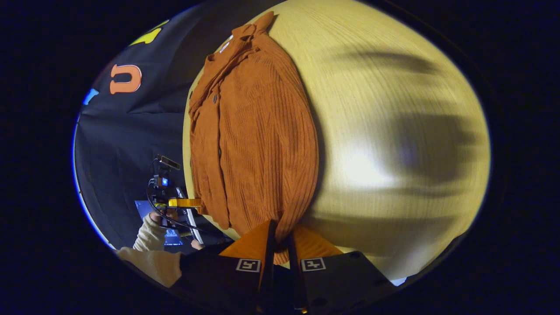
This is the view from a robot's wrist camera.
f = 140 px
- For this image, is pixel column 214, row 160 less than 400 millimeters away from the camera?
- yes
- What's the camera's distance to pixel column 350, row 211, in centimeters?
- 9.5 centimeters
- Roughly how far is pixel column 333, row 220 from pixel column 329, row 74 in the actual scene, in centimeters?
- 14.7 centimeters
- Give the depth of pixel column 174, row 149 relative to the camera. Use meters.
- 0.875 meters
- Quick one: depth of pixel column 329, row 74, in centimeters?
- 10.0 centimeters
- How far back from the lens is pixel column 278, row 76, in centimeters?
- 13.0 centimeters
